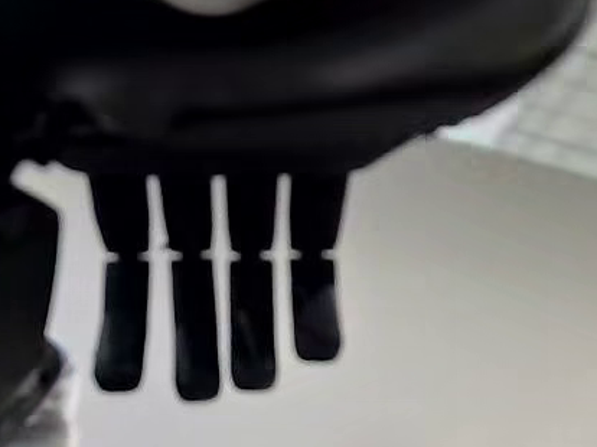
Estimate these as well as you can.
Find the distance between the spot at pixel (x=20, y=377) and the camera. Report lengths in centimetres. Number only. 7.3
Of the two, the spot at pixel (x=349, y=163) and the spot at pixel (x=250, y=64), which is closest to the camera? spot at pixel (x=250, y=64)
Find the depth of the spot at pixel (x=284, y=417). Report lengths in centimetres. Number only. 45.5
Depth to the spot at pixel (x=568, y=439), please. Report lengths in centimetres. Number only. 52.3
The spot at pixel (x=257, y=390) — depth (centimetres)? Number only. 11.1
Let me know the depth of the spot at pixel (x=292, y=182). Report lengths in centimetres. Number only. 10.5
